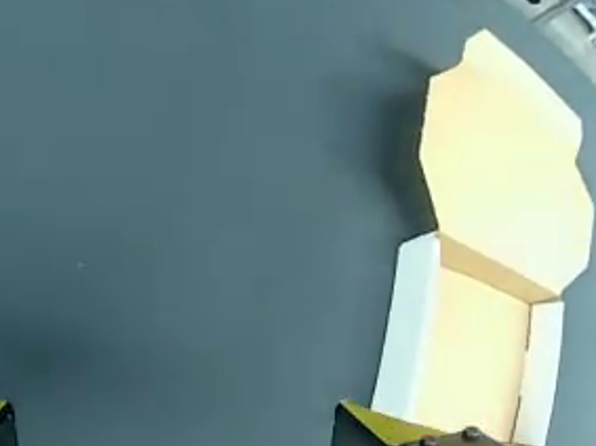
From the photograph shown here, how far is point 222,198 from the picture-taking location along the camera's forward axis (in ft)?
0.923

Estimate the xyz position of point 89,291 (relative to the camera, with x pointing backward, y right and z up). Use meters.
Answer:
(-0.231, -0.118, -0.039)

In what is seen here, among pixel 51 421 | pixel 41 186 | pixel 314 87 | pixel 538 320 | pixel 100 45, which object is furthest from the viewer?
pixel 538 320

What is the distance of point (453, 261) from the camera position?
0.351m

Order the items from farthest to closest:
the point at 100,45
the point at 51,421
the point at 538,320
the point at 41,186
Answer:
the point at 538,320, the point at 100,45, the point at 41,186, the point at 51,421

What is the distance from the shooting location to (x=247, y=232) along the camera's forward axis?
0.933 ft

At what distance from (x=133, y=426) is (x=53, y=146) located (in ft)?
0.586

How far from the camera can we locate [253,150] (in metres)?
0.299

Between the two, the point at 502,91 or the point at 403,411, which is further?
the point at 502,91

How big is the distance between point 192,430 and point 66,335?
0.096 m

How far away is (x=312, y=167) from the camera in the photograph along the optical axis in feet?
1.044

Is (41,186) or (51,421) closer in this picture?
(51,421)

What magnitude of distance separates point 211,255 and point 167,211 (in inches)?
1.52

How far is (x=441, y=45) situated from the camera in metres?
0.433

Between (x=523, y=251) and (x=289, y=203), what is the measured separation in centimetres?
21.6

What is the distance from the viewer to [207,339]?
0.847 ft

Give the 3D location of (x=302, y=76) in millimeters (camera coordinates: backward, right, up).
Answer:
(-334, 8, 113)

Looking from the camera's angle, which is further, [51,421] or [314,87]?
[314,87]

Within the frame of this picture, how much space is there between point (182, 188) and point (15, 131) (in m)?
0.113

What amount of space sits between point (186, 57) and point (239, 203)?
0.111 metres

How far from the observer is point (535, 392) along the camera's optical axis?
1.212ft

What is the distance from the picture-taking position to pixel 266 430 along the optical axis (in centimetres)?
26.4

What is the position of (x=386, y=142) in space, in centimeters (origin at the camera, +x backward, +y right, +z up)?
(-35.7, 7.5, 6.6)
